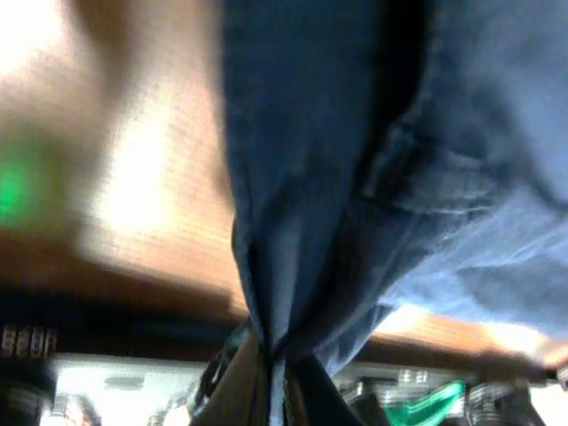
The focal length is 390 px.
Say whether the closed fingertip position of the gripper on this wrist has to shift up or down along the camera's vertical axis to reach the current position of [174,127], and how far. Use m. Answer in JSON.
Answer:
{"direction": "up", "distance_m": 0.058}

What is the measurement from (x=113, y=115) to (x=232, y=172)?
0.040 meters

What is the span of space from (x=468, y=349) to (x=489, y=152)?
277 mm

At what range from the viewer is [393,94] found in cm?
12.4

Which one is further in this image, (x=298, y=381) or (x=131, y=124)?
(x=131, y=124)

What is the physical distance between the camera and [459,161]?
0.493ft

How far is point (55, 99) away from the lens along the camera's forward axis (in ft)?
0.303

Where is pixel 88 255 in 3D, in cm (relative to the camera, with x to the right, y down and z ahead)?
(-7.0, 1.5, 13.4)

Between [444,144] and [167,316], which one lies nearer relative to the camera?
[444,144]

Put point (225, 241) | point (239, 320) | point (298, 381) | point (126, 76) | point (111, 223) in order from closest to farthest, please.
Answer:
point (298, 381), point (126, 76), point (111, 223), point (225, 241), point (239, 320)

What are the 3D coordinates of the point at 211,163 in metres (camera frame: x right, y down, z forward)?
(-0.023, -0.015, 0.120)

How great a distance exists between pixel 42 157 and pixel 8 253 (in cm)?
4.4

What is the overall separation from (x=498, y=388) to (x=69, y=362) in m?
0.432

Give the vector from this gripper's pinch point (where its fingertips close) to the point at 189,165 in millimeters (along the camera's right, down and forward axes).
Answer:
(-26, -49, 23)

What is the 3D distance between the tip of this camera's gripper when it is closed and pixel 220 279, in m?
0.077

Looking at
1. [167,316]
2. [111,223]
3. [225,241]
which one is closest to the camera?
[111,223]

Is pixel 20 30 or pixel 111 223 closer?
pixel 20 30

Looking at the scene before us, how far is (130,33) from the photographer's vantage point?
8.7 cm

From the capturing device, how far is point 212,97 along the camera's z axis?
0.104 m

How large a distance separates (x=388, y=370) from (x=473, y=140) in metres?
0.193

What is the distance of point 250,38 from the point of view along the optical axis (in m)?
0.096

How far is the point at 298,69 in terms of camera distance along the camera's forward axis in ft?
0.353

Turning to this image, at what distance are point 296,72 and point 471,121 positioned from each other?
2.82 inches

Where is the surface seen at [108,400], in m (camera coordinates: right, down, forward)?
(-0.070, 0.075, 0.150)

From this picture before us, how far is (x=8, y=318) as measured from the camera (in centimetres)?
13.7

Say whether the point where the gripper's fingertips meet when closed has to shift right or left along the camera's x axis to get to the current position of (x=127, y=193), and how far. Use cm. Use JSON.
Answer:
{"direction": "left", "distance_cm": 4.6}

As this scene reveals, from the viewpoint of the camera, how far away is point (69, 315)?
0.504ft
